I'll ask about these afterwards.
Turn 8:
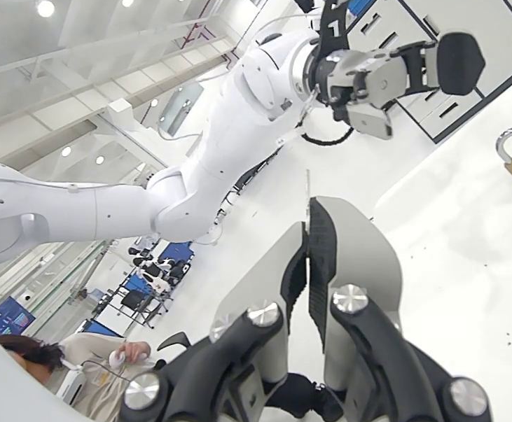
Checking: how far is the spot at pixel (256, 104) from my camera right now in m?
0.46
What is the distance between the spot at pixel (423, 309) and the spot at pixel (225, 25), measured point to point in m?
6.81
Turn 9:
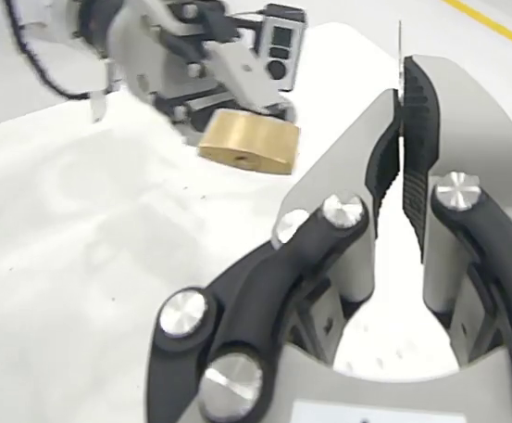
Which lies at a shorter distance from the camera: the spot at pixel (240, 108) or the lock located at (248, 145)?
lock located at (248, 145)
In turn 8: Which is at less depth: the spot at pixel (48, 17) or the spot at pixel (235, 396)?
spot at pixel (235, 396)
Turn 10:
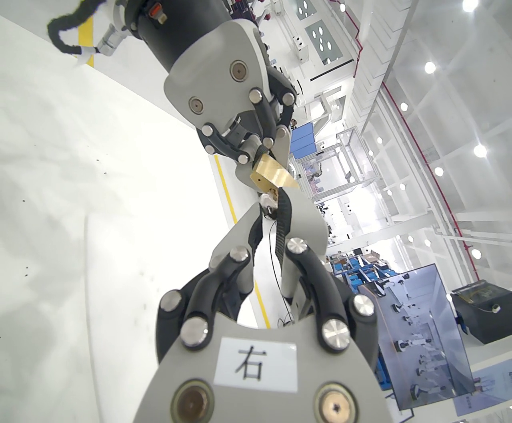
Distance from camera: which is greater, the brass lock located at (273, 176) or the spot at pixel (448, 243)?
spot at pixel (448, 243)
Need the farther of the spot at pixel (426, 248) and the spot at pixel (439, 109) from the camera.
spot at pixel (426, 248)
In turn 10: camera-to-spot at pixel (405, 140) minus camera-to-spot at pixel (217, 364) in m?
4.91
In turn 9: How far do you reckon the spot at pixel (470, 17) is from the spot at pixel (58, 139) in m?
2.30
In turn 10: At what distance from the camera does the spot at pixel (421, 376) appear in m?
1.69
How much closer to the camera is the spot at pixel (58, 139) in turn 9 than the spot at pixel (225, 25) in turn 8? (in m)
5.58
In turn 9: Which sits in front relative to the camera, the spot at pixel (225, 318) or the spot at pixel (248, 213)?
spot at pixel (225, 318)
